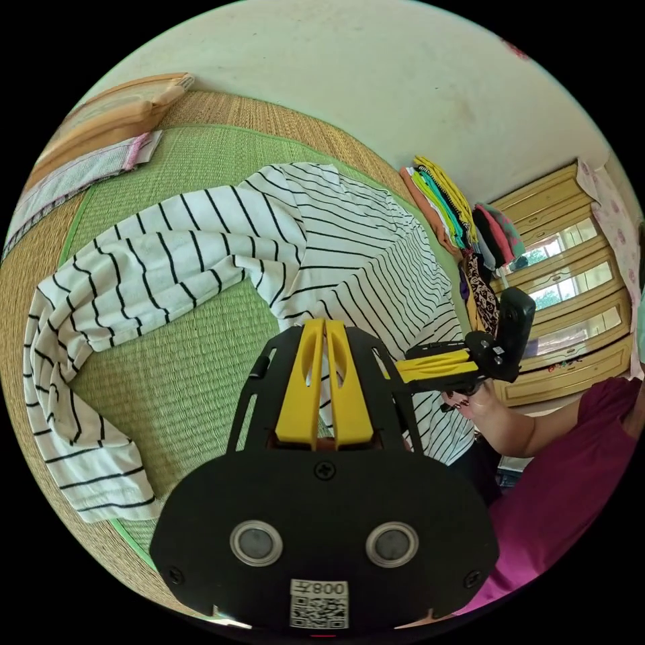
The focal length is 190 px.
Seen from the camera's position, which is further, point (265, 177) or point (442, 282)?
point (442, 282)

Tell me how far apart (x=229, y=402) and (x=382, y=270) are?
271 mm

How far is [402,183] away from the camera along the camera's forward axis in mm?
601

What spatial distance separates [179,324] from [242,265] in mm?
67

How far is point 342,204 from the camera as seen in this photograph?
271mm

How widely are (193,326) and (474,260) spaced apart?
0.998 metres

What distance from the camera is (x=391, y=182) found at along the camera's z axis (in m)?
0.503

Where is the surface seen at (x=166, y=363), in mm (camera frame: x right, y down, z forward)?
(-117, 25, 107)

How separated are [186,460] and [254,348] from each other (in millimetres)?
106

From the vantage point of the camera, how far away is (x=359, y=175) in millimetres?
358

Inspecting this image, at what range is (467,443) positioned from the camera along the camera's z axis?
0.340m

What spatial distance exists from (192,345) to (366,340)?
0.412 ft

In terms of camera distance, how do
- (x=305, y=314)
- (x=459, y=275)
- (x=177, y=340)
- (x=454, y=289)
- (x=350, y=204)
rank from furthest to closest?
(x=459, y=275)
(x=454, y=289)
(x=350, y=204)
(x=305, y=314)
(x=177, y=340)

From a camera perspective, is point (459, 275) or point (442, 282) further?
point (459, 275)

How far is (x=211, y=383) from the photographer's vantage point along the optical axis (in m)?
0.124

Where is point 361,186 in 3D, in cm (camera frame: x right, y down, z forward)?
(7.5, -30.6, 33.7)

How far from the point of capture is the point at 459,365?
15.3 centimetres

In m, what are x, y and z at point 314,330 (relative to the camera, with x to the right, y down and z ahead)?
(-0.007, 0.002, 0.112)

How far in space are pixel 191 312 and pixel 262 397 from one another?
10.4 cm

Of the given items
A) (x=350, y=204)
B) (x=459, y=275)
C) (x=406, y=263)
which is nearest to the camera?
(x=350, y=204)

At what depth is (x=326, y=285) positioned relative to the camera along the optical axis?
0.685 ft

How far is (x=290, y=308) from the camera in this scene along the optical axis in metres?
0.173

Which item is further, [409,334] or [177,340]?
[409,334]
